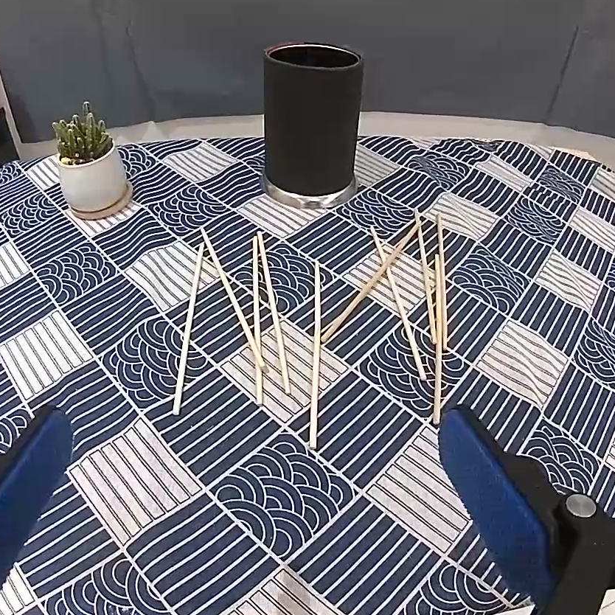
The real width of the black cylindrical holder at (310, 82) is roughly 4.0 inches.
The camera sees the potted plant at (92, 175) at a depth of 18.2 inches.
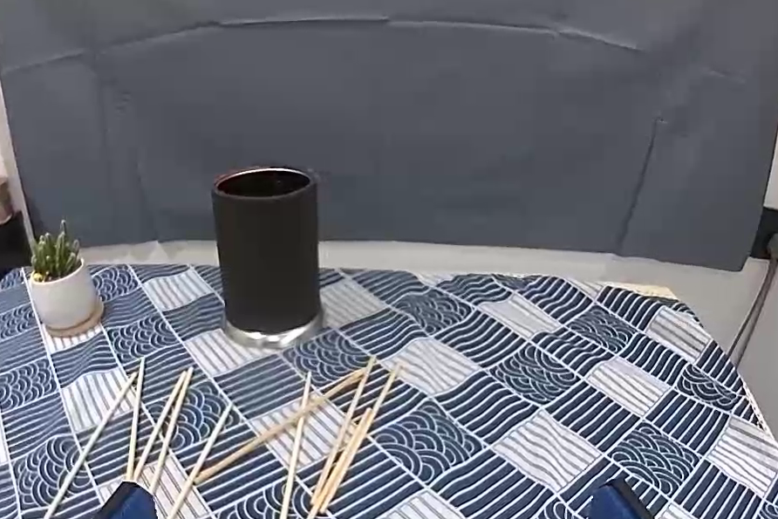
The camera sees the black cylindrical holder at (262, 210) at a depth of 19.0 inches.
